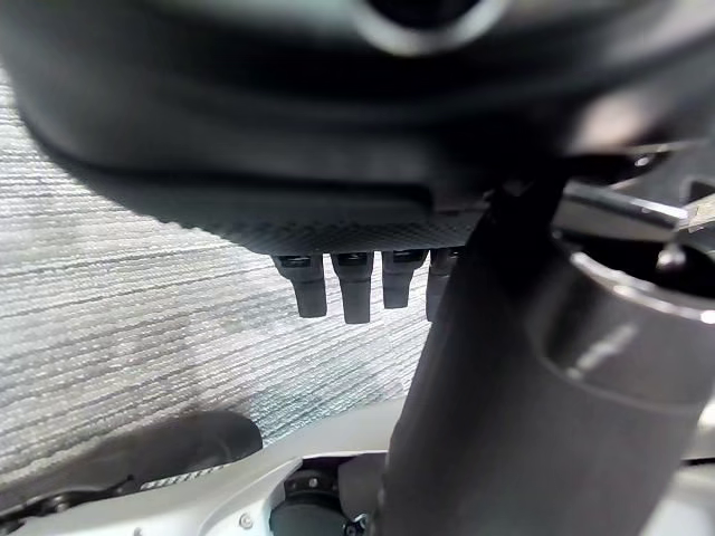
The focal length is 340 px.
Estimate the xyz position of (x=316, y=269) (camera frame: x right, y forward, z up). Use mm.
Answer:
(-22, 132, 5)

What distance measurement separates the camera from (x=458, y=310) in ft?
0.22

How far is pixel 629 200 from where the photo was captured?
0.05m

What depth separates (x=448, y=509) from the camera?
0.07 meters

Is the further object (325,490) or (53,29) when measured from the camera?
(325,490)

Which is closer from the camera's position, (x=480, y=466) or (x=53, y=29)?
(x=53, y=29)

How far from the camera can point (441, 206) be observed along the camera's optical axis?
0.06m

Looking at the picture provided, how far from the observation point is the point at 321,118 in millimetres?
47

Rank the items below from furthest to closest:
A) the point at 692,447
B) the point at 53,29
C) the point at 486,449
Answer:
1. the point at 692,447
2. the point at 486,449
3. the point at 53,29

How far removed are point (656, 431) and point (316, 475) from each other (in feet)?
0.41

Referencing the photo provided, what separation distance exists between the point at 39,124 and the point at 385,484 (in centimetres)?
10.1

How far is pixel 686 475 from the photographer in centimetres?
11.2

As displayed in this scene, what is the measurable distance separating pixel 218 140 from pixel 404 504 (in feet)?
0.28

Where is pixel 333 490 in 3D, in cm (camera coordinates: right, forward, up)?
(-1.6, 13.7, -8.4)

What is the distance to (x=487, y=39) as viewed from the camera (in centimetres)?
3.8

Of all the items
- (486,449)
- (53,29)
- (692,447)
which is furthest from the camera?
(692,447)

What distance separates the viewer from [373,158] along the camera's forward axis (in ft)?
0.17

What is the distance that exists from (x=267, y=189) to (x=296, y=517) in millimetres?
132

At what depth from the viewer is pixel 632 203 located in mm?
52

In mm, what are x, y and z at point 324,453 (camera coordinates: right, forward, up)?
(-21, 147, -74)

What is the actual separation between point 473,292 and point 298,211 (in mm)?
38

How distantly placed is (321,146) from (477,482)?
0.07 m

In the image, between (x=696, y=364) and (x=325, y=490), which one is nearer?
(x=696, y=364)
